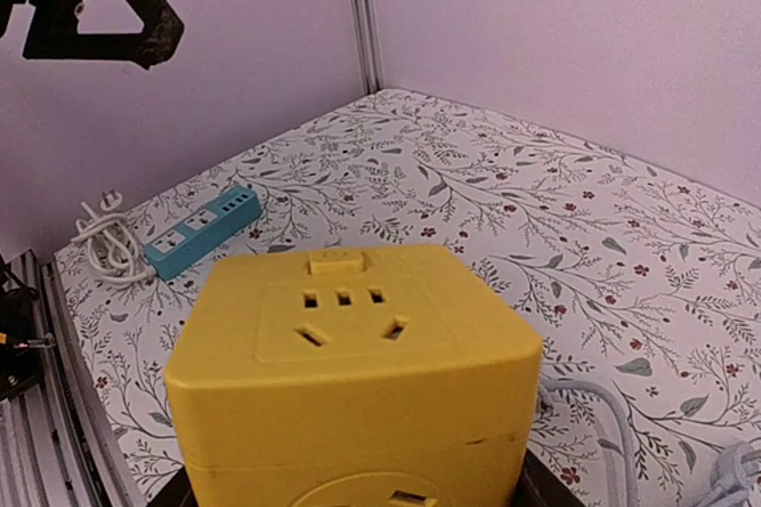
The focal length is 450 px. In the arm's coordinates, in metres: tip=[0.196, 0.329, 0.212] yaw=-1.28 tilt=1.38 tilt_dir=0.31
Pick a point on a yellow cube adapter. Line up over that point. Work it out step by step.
Yellow cube adapter: at (351, 387)
Going straight down, the gripper lands at: (360, 466)
Gap right in the picture ≈ 0.005 m
Gap up in the picture ≈ -0.009 m (as if seen from straight overhead; perspective puts the point's pixel above the landing spot)
Picture right, in the arm's axes = (cos(yaw), sin(yaw)) = (cos(-1.28), sin(-1.28)) = (0.287, -0.958)
Picture up, in the arm's axes = (-sin(yaw), cos(yaw)) = (0.958, 0.287)
Move = gap right × picture right + gap up × picture up = 0.005 × (0.287, -0.958) + (-0.009) × (0.958, 0.287) = (-0.007, -0.007) m
Target = tip + move = (0.196, 0.329) + (-0.007, -0.007) = (0.189, 0.322) m
Distance to move = √((-0.007)² + (-0.007)²) = 0.010 m
Lined up already (within 0.02 m)? 0.010 < 0.02, so yes
